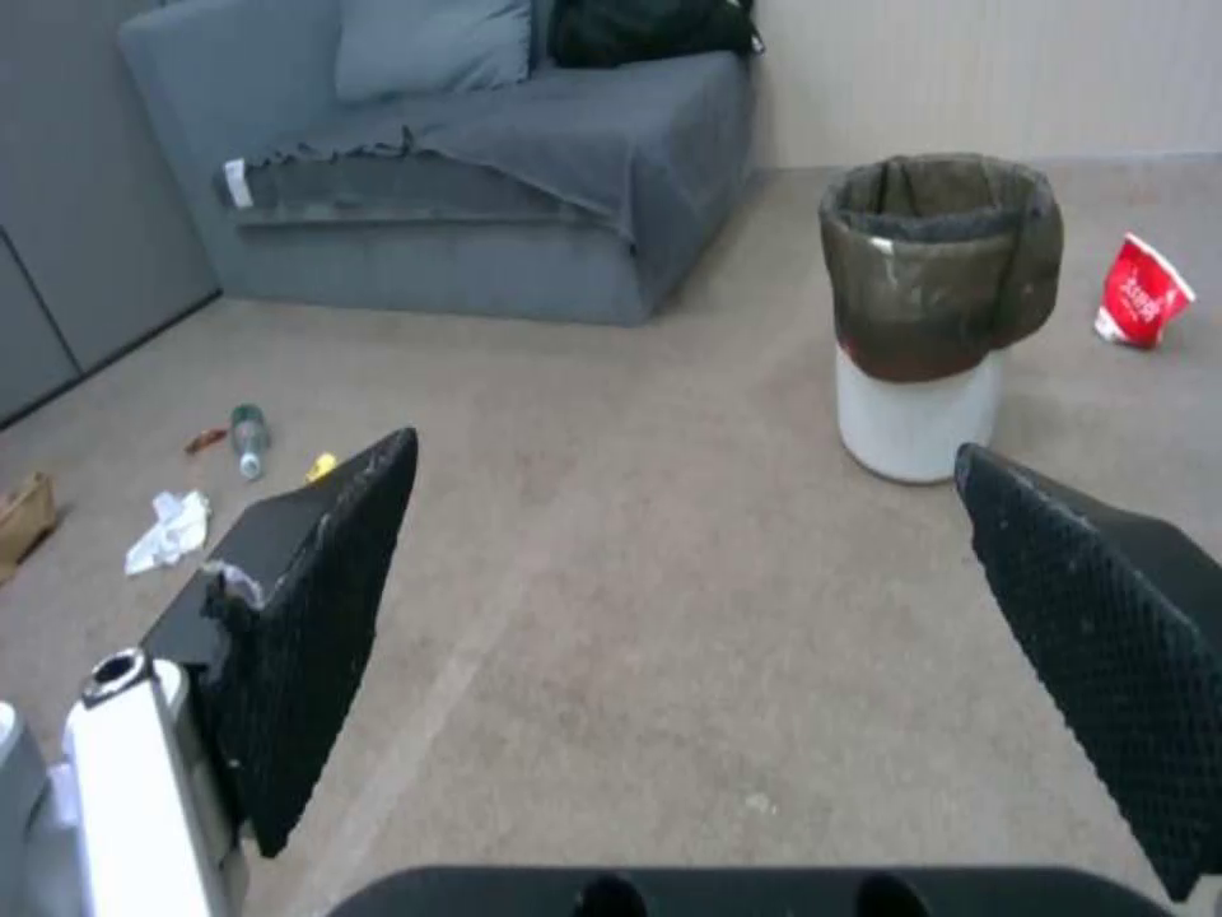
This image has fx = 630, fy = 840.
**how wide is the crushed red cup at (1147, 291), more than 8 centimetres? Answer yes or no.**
yes

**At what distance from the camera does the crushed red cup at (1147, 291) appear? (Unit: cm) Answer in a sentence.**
The depth of the crushed red cup at (1147, 291) is 90.1 centimetres.

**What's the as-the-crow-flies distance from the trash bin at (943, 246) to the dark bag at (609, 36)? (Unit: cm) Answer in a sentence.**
Measured in 3D, the distance from the trash bin at (943, 246) to the dark bag at (609, 36) is 108.0 centimetres.

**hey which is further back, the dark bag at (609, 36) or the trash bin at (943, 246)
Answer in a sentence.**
Of the dark bag at (609, 36) and the trash bin at (943, 246), the one with the larger depth is the dark bag.

